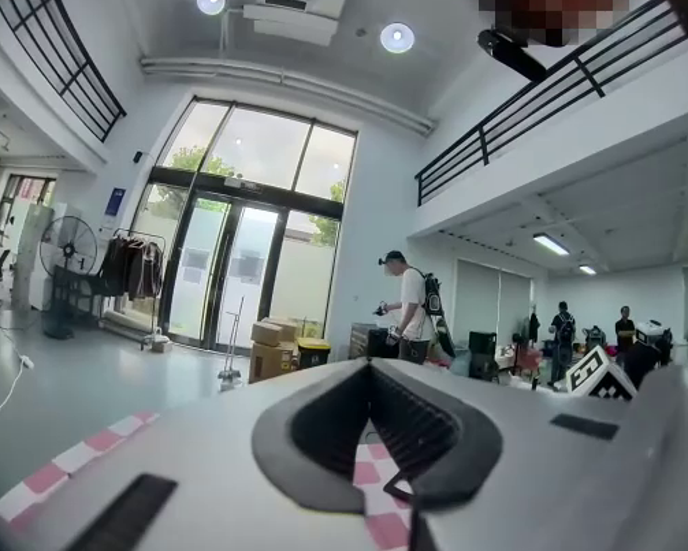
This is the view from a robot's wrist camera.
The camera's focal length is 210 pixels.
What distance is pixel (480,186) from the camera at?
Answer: 1.96 m
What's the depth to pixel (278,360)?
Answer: 2.35 m
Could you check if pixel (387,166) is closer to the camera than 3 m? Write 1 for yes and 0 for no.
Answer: 0
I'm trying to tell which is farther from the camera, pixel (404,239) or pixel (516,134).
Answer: pixel (404,239)
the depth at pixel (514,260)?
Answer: 4.34 m
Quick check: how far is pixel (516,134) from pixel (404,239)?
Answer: 2.35 m
